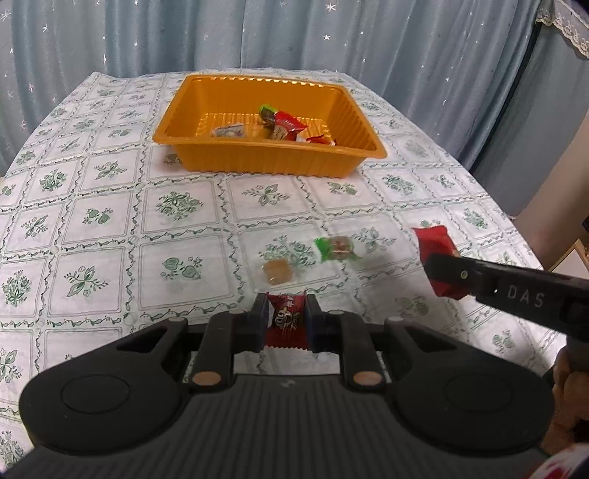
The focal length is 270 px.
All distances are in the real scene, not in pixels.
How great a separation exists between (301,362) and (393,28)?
1.032 metres

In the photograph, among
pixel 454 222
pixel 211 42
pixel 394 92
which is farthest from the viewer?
pixel 394 92

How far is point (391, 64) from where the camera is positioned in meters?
0.827

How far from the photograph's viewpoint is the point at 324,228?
29.6 centimetres

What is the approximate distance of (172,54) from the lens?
618 millimetres

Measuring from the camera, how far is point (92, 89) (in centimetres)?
47.7

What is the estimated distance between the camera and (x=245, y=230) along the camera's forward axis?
0.915 feet

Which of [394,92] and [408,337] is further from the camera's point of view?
[394,92]

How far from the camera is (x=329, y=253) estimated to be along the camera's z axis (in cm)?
27.3

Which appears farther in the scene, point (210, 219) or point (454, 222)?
point (454, 222)

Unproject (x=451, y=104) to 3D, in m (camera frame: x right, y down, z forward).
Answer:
(0.781, -0.610, 1.024)

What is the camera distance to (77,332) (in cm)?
17.4

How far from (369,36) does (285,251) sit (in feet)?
2.885

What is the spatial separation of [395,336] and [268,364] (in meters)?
0.139

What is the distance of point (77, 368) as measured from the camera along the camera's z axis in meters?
0.052

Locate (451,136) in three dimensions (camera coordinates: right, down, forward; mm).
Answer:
(822, -483, 1129)

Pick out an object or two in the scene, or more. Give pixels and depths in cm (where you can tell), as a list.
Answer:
- packet [436, 241]: 18.1 cm
- clear-wrapped brown candy [277, 272]
- green-wrapped candy [337, 248]: 27.8 cm
- small red candy [286, 320]: 13.5 cm
- orange tray [257, 162]: 31.9 cm

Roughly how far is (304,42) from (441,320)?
2.638 ft
